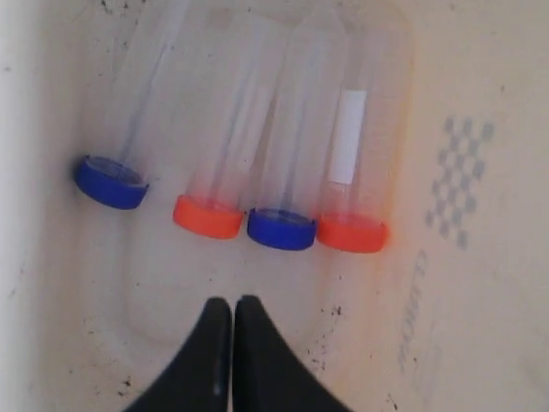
If I tell the robot to shift its gripper rightward in the camera frame, will that help it reach the white label strip @ (347,137)?
Yes
If the photo is revealed on screen with a downward wipe, which of the orange cap @ (215,221) or the white label strip @ (347,137) shows up first?
The white label strip
If this photo were mirrored horizontally, on which side of the gripper would the white label strip @ (347,137) appear, right or left?
Left
